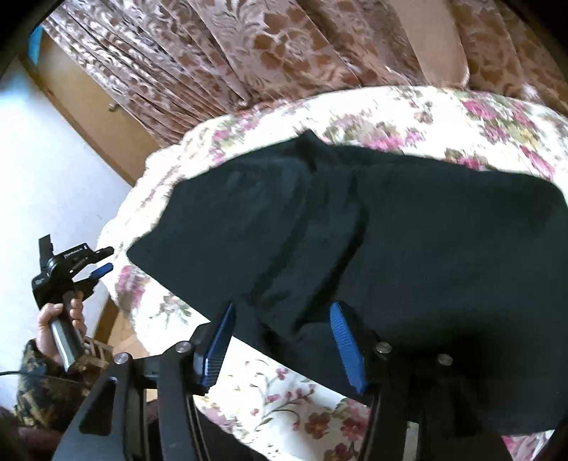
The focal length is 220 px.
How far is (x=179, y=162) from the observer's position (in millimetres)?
594

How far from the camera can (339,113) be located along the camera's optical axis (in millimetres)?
317

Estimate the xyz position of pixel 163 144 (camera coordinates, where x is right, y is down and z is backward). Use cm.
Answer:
(-53.1, -45.8, -79.2)

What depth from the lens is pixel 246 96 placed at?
503 millimetres

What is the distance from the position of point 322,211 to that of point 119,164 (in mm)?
1814

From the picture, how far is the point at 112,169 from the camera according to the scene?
1.272 m

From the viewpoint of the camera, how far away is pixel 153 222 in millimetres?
435

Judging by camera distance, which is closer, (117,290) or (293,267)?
(293,267)

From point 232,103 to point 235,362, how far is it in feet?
2.130

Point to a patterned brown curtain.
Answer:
[284,46]

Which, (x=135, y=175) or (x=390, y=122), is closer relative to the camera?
(x=390, y=122)

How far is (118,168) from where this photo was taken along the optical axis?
4.252 ft

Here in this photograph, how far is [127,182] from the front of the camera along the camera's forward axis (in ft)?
4.647

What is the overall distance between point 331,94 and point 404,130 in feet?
0.765

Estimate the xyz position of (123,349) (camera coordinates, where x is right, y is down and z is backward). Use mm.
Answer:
(-1117, 720, -1109)

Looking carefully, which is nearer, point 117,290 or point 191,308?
point 191,308

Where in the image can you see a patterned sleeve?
[39, 394]

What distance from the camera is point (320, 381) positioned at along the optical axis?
0.397 feet

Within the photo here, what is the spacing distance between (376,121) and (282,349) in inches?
12.35
